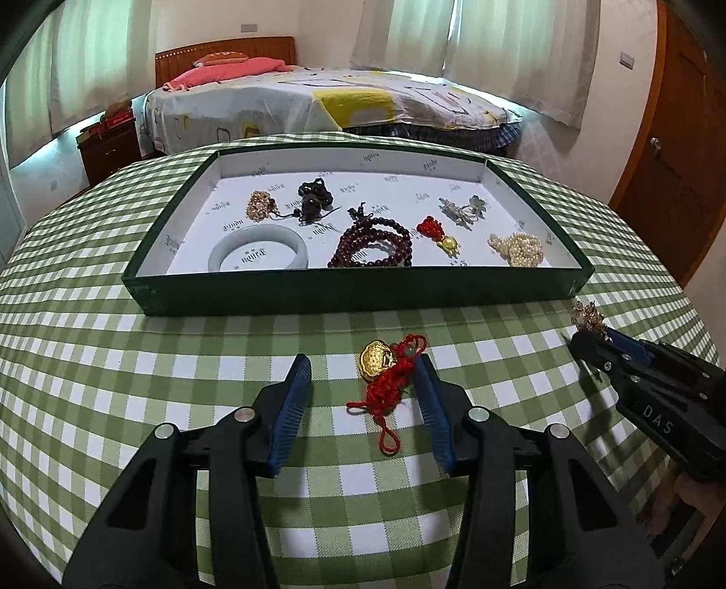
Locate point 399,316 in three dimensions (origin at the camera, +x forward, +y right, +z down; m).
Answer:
(0.165, 0.021, 0.014)

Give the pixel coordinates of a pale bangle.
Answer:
(259, 249)

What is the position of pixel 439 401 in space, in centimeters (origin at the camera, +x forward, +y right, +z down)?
(8.6, 2.5, 3.6)

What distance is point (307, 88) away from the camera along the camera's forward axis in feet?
1.580

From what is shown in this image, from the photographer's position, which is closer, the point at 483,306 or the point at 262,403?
the point at 262,403

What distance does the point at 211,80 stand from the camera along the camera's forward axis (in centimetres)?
124.5

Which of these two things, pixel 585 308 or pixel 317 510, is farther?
pixel 585 308

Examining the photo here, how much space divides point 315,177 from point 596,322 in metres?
0.291

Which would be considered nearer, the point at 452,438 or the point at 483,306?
the point at 452,438

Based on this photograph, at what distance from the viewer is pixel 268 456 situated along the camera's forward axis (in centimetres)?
6.2

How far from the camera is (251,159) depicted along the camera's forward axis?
271 millimetres

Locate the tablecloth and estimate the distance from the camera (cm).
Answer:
(136,385), 11.1 cm

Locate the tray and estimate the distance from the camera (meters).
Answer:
[318,290], 0.144 meters

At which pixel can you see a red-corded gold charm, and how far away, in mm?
[386, 376], 125 mm

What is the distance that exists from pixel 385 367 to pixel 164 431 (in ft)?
0.330

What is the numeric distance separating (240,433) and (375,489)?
0.220ft

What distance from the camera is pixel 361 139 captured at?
45.4 cm

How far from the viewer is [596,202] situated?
0.420 metres

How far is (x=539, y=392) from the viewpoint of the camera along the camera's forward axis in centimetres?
13.4

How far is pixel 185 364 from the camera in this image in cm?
12.7

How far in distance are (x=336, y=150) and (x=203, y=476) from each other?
12.25 inches
